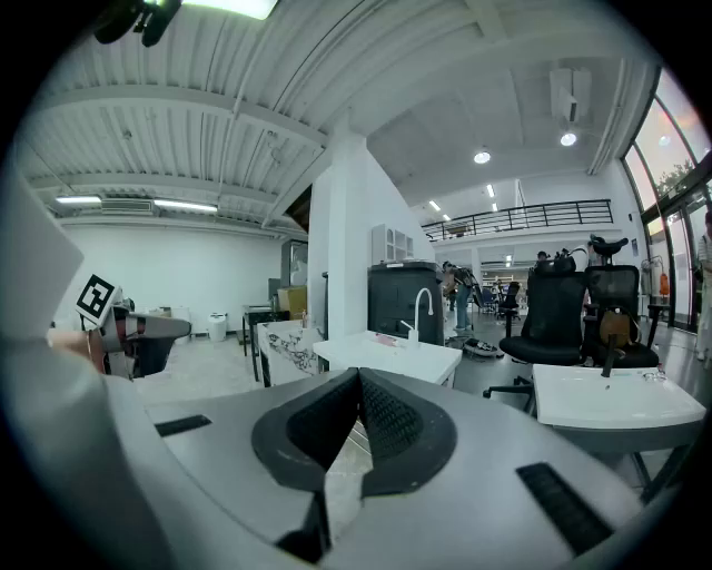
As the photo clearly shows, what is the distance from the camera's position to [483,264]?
5094 mm

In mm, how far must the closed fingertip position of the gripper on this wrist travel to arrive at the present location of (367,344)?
948

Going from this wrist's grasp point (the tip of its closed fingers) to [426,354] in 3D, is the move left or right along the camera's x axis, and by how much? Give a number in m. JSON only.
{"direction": "right", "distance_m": 0.362}

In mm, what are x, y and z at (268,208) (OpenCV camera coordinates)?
(-1940, -1633, 3126)

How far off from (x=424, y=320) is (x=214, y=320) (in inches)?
162.61

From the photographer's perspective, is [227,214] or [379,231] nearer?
[379,231]

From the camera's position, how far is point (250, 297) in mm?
3732

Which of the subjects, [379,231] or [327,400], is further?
[379,231]

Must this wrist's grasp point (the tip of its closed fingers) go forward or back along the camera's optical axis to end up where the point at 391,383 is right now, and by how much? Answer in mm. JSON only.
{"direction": "back", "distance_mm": 23}

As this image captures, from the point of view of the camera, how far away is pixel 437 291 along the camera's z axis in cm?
119.1

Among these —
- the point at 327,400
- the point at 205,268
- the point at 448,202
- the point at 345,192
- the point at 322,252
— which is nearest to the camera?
the point at 327,400

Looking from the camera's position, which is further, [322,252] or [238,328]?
[238,328]

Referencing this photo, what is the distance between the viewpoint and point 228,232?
3.320 meters

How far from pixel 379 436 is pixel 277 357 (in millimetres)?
1310

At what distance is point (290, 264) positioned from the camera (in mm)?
2722

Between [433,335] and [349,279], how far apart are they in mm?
736

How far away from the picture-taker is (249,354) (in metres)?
2.578

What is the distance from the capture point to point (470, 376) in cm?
138.3

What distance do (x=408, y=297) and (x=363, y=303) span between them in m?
0.355

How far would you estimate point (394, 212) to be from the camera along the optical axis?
10.533 ft

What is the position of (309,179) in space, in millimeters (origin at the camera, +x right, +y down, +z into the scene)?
(-698, -1471, 2056)

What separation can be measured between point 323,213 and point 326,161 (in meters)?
0.630

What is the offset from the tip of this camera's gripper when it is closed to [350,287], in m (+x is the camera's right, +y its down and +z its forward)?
(-0.060, -0.037, 1.123)

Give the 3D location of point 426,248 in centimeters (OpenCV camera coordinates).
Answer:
(171.0, -94.8, 410.0)

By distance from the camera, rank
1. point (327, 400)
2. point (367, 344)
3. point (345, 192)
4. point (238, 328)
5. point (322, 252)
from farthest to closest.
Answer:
point (238, 328) → point (322, 252) → point (345, 192) → point (367, 344) → point (327, 400)

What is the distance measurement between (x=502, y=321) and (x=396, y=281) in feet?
13.529

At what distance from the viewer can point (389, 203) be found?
3.139 meters
